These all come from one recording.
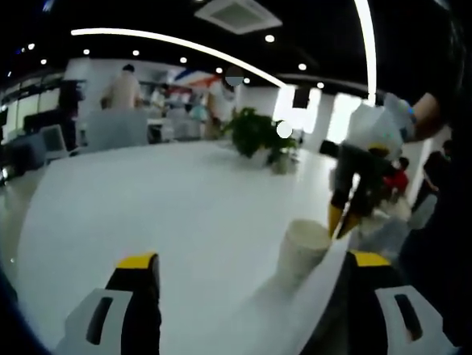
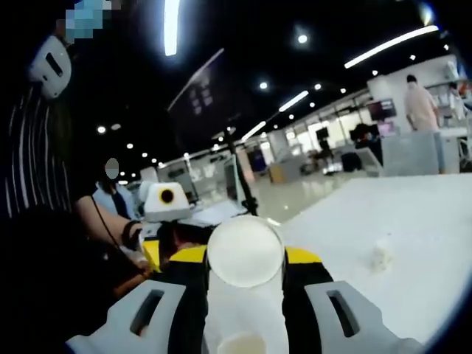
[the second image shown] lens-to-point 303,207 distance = 302 cm
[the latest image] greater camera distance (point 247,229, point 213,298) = point 213,298
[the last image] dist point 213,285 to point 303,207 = 290 cm
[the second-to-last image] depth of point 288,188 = 69 cm
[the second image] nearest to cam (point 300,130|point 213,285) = point 213,285
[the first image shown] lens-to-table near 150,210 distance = 41 cm
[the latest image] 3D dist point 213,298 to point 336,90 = 556 cm
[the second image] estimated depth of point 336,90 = 377 cm
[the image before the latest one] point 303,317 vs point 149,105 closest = point 303,317
